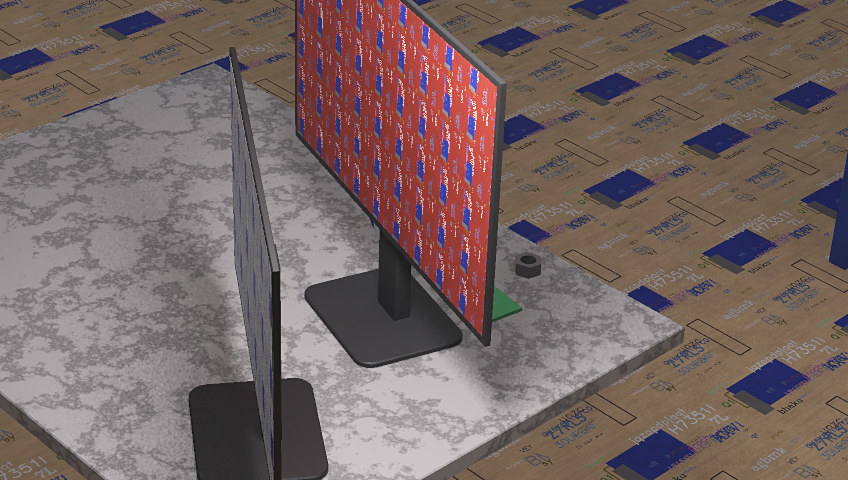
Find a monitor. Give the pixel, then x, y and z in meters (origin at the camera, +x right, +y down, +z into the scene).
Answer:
[403,170], at (-0.028, -0.094, 2.577)

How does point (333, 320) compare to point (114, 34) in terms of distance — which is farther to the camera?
point (114, 34)

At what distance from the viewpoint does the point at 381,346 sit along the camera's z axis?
8.845ft

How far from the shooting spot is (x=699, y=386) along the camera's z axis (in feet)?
12.697

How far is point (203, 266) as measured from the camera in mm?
2876

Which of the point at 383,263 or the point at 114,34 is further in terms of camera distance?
the point at 114,34

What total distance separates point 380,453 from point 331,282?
40.0 centimetres

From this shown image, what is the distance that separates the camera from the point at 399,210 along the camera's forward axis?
103.12 inches

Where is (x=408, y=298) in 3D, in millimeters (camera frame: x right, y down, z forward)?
(-22, 84, 2742)

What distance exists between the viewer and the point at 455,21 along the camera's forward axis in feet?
17.371

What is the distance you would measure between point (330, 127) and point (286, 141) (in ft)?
1.438

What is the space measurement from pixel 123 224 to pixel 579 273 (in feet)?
2.345

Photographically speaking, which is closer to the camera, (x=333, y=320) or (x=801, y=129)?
(x=333, y=320)

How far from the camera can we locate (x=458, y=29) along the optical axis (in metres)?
5.252

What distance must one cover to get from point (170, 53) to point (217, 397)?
261.7cm

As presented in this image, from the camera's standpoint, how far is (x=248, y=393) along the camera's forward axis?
2591 mm

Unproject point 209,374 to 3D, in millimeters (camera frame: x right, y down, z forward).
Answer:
(-298, 187, 2642)

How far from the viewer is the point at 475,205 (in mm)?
2395
